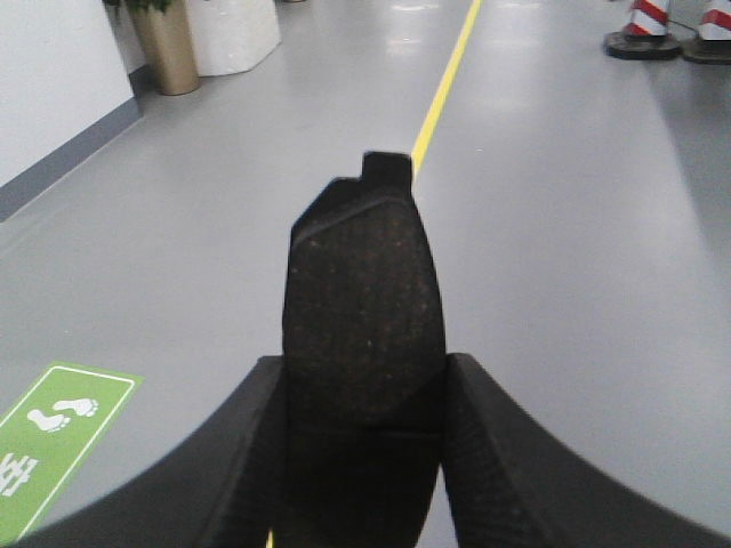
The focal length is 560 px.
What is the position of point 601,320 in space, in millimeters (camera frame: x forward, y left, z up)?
(1550, -649, -176)

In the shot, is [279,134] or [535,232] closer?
[535,232]

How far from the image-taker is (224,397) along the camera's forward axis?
139.9 centimetres

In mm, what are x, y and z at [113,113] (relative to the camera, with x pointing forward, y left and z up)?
(2688, 1183, 675)

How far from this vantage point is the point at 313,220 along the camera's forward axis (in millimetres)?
121

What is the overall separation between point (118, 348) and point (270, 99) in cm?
179.8

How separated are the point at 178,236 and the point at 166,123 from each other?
107.8cm

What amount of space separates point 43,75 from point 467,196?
68.71 inches

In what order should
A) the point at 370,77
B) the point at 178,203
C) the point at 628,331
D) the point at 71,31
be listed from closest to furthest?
the point at 628,331 → the point at 178,203 → the point at 71,31 → the point at 370,77

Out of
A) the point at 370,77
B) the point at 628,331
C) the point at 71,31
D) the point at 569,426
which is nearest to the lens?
the point at 569,426

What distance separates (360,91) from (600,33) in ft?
5.458

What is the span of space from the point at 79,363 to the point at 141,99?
2.038 meters

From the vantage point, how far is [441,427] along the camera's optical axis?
118 mm

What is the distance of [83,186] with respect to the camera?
236.4 centimetres

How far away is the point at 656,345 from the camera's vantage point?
1470 mm

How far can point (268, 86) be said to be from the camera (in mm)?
3173

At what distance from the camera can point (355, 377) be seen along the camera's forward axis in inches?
4.68

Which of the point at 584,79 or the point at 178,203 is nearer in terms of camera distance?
the point at 178,203

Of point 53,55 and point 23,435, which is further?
point 53,55

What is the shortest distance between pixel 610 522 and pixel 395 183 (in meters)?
0.080

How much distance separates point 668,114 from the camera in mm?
2553

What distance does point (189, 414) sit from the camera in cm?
137.3

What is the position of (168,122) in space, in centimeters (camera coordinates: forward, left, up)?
(284.6, 98.1, 67.0)
